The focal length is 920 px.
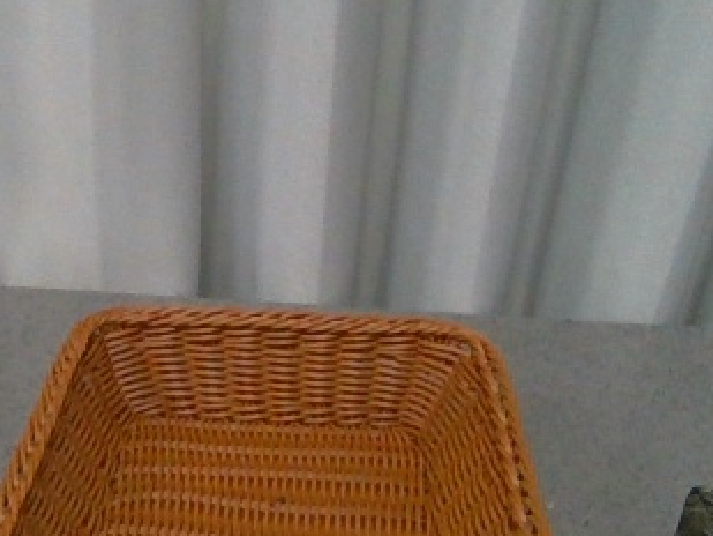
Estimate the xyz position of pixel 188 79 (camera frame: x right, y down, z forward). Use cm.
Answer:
(-11.4, -12.6, 61.3)

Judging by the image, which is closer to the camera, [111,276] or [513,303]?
[111,276]

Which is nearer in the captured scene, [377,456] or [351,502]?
[351,502]

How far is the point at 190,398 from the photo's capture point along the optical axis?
53.5 centimetres

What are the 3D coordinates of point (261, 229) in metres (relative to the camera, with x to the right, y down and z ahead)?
(-0.071, -0.028, 0.680)

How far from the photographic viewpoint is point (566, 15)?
0.642m

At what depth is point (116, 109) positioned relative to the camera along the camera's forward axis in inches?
23.68

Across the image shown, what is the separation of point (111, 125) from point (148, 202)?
6.3 centimetres

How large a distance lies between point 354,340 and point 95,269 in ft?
0.793

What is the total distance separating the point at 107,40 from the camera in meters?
0.577

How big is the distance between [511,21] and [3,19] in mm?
333

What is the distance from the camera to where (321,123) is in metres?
0.632

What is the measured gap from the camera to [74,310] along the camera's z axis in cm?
65.1

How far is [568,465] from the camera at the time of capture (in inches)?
21.79

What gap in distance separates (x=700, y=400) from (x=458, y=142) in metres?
0.232

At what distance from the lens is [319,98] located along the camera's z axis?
623 millimetres

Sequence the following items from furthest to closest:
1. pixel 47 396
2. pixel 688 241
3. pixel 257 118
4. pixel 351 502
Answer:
pixel 688 241
pixel 257 118
pixel 351 502
pixel 47 396

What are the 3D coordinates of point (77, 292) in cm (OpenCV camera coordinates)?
(-21.2, 1.8, 67.6)

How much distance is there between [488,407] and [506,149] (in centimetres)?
23.5

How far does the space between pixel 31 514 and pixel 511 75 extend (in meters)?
0.415

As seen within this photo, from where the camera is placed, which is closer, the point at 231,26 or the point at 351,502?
the point at 351,502

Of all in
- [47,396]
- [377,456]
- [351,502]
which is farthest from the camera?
[377,456]

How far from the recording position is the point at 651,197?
68.2 centimetres
